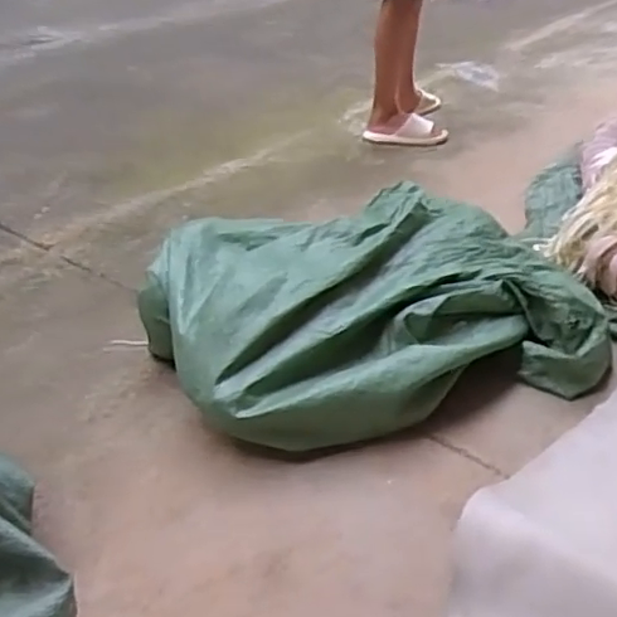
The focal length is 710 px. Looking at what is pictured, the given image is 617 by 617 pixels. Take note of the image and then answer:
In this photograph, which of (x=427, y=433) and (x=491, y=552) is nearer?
(x=491, y=552)

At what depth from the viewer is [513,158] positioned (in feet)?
7.759

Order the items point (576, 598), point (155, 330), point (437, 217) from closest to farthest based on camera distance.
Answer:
point (576, 598)
point (155, 330)
point (437, 217)

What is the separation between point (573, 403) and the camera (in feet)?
4.204

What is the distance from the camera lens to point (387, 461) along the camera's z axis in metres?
1.194

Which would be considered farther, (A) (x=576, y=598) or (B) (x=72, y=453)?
(B) (x=72, y=453)

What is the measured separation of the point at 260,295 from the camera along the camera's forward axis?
123.4 centimetres

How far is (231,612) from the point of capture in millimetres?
994

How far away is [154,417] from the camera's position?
1.326 metres

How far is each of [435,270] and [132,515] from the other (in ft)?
2.243

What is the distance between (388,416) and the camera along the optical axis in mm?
1164

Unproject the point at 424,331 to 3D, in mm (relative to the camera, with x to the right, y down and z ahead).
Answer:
(214, 42, 1312)

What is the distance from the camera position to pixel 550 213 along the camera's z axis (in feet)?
6.079

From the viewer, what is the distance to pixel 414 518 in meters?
1.086

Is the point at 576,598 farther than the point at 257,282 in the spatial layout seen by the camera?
No

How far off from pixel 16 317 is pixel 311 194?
3.298 feet

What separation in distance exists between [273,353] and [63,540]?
1.398ft

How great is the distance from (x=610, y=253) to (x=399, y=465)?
0.665 metres

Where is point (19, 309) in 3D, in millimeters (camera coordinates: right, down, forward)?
(-666, 1, 1655)

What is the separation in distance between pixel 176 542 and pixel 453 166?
5.362 feet

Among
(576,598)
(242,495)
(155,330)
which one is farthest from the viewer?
(155,330)

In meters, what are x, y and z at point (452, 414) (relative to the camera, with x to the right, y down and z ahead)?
(0.254, 0.187, 1.270)

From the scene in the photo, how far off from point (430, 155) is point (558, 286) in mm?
1189
